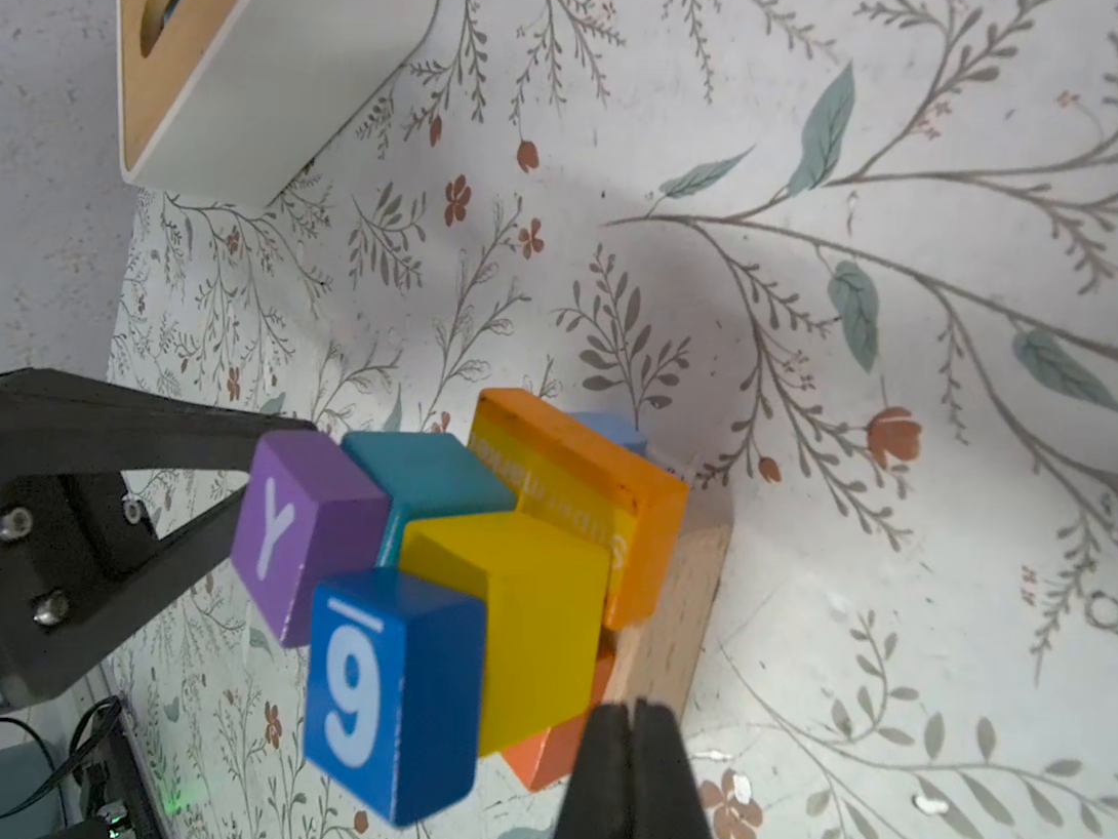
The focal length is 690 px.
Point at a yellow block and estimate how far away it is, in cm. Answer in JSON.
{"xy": [589, 487], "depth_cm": 14.2}
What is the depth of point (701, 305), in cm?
18.0
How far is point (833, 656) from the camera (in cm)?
15.2
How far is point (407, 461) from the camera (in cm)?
14.9
